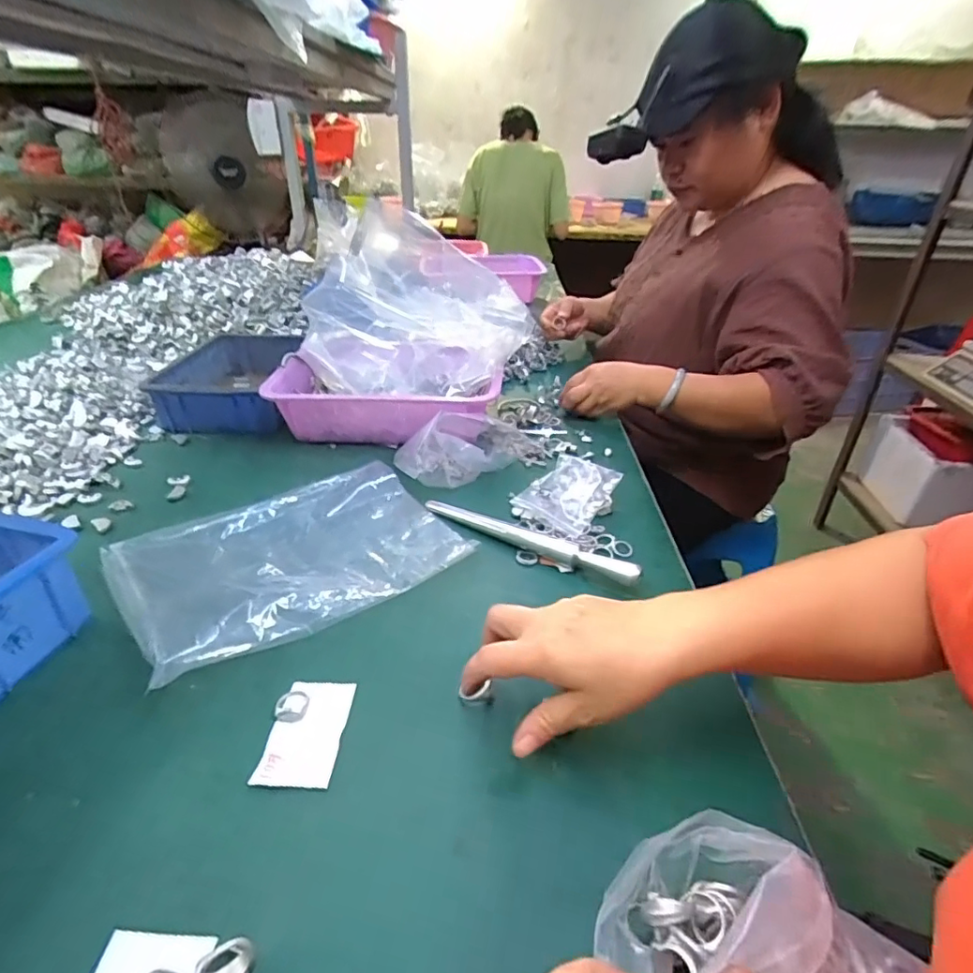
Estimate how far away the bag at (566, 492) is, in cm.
60.7
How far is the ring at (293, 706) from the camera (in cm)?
38.9
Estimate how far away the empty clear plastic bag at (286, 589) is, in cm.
53.0
